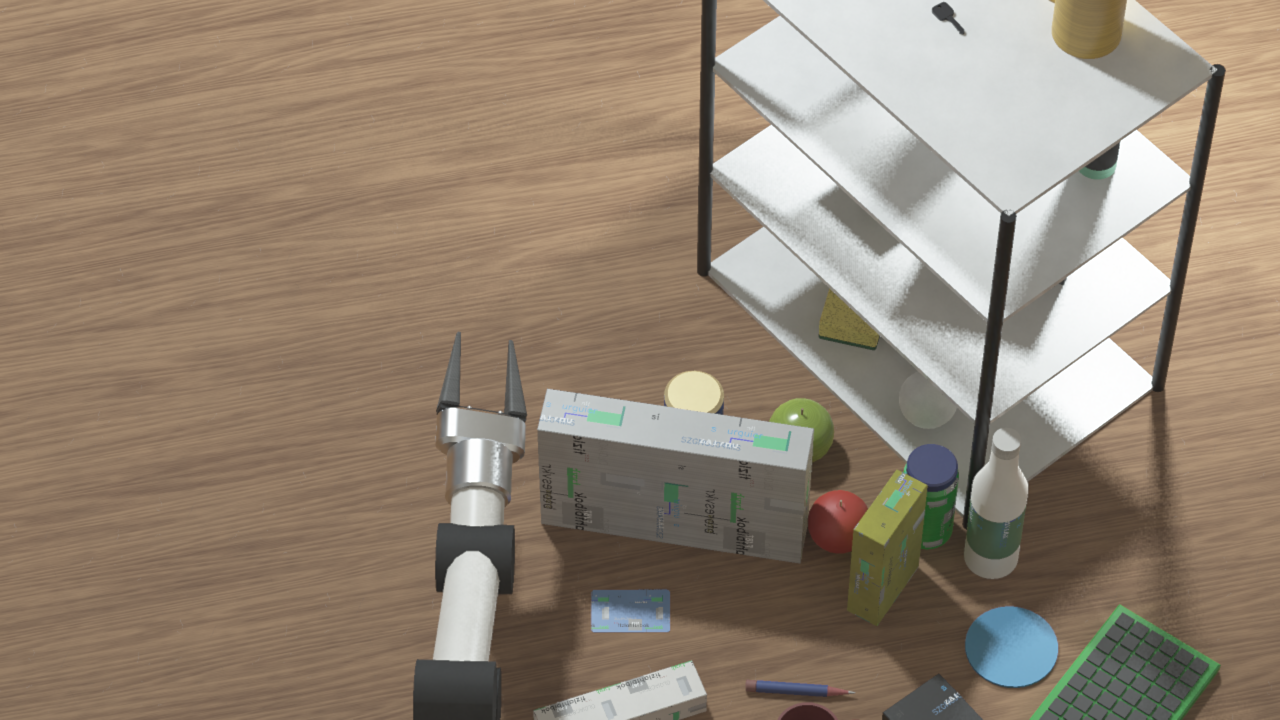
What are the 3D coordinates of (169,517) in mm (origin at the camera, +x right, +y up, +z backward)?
(-525, -176, -4298)

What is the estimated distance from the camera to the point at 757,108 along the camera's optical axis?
13.603ft

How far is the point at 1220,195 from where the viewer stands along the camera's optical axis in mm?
4556

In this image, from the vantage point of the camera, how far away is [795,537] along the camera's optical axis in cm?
422.0

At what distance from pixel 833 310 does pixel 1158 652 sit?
558mm

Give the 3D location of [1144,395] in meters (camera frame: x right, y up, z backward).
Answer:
(0.575, -0.040, -4.390)

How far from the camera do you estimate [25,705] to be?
4.160 m

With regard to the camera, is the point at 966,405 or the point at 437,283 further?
the point at 437,283

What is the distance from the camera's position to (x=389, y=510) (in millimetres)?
4303

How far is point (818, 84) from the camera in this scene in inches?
163.95

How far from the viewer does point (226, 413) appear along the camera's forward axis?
4.379 metres

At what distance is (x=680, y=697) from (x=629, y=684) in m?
0.057

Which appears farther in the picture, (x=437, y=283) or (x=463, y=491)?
(x=437, y=283)

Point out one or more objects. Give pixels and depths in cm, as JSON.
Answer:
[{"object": "box", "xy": [886, 547], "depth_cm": 409.1}, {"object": "marker", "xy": [793, 688], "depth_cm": 415.7}]

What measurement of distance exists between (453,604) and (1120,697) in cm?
74.8

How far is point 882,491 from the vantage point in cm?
411.9

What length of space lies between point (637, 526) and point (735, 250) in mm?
411

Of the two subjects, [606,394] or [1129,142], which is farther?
[606,394]
